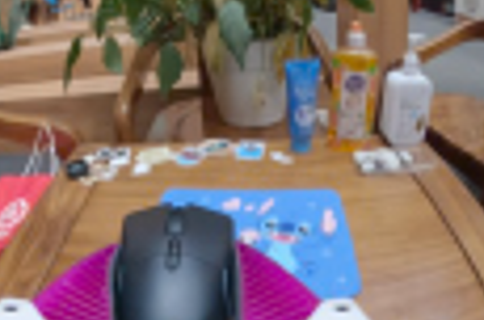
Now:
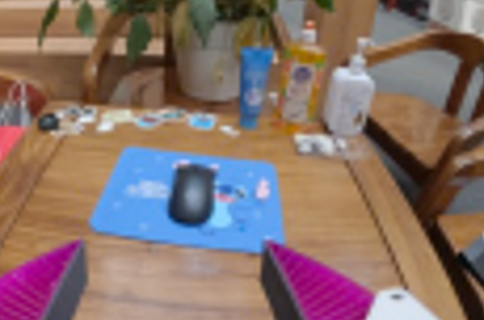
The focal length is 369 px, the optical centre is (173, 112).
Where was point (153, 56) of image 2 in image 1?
[187, 87]
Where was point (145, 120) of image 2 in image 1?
[185, 156]
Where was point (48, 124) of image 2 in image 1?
[77, 170]
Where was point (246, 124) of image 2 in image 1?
[298, 148]
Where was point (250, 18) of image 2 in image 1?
[286, 33]
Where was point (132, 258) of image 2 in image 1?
out of view
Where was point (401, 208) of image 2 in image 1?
[479, 218]
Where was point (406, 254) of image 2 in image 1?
out of view
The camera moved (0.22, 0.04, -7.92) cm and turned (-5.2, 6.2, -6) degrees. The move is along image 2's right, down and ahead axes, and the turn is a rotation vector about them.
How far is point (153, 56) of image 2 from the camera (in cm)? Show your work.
Same point in image 1: (187, 87)
Lens distortion: small
Without the rotation = (187, 87) rotated by (5.2, -6.2, 6) degrees = (151, 53)
Parallax in y = 53 - 56 = -3 px, too small to triangulate
Depth ≈ 167.1 cm
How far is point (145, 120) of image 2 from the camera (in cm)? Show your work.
Same point in image 1: (185, 156)
Lens distortion: small
Without the rotation = (185, 156) rotated by (5.2, -6.2, 6) degrees = (142, 121)
Parallax in x = 142 - 145 = -3 px, too small to triangulate
Depth ≈ 71.9 cm
